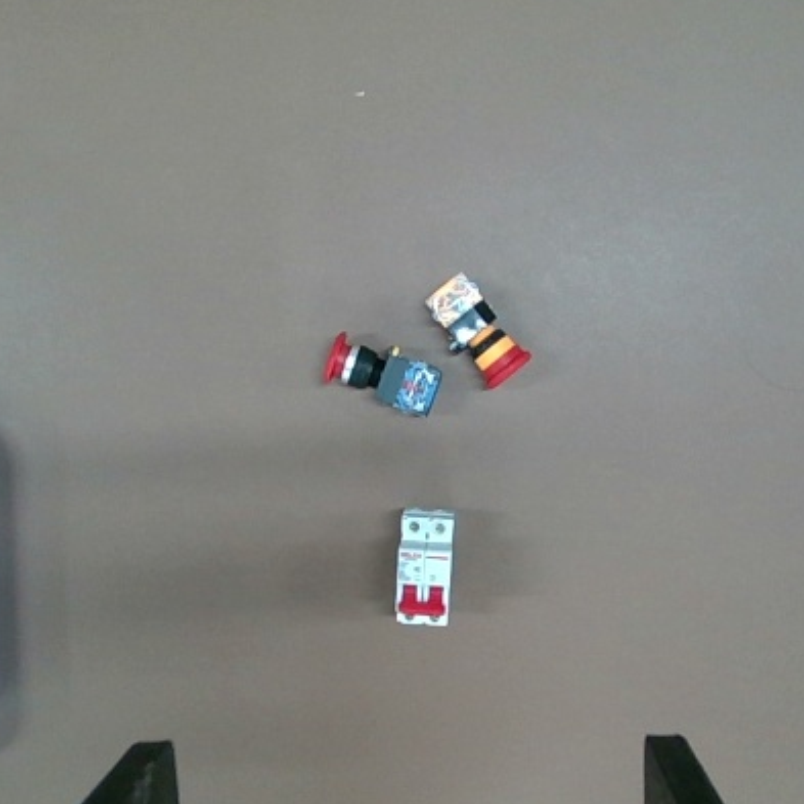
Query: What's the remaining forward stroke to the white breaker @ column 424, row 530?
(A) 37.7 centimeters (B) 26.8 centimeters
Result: (A)
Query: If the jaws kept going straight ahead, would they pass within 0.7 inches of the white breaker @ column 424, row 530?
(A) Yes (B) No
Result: (B)
